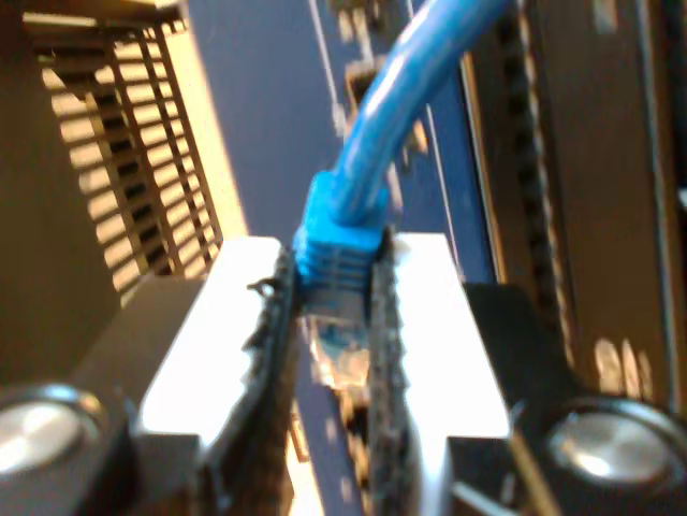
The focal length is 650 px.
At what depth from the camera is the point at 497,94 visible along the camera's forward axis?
0.101 metres

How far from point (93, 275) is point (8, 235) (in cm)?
6.7

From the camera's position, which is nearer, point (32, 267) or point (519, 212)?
point (519, 212)

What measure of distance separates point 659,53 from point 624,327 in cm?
4.4

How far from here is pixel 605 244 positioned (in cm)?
10.6

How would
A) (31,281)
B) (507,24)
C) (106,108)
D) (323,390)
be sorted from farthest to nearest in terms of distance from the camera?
(106,108) → (31,281) → (323,390) → (507,24)

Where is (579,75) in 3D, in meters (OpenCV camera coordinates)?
(0.034, -0.027, 0.098)

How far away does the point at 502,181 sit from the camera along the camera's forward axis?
105 mm

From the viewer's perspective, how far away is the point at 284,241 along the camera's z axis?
0.405 ft

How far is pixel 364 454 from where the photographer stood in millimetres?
138

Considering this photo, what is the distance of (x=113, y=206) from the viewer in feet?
1.270

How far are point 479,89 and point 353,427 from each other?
73 millimetres

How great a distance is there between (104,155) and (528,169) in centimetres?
33.6

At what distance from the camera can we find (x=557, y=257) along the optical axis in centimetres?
10.8

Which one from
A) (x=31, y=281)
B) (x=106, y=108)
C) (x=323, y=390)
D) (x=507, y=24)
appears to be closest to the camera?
(x=507, y=24)

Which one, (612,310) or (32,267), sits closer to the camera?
(612,310)

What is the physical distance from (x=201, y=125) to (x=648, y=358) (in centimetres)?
48.6

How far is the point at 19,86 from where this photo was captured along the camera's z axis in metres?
0.319

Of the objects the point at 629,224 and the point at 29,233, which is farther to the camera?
the point at 29,233

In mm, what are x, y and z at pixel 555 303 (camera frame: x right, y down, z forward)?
(34, 8, 111)

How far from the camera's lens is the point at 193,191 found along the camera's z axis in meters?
0.516

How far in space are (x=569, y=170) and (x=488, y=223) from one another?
17mm

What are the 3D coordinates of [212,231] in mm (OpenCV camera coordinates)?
(-114, -20, 536)
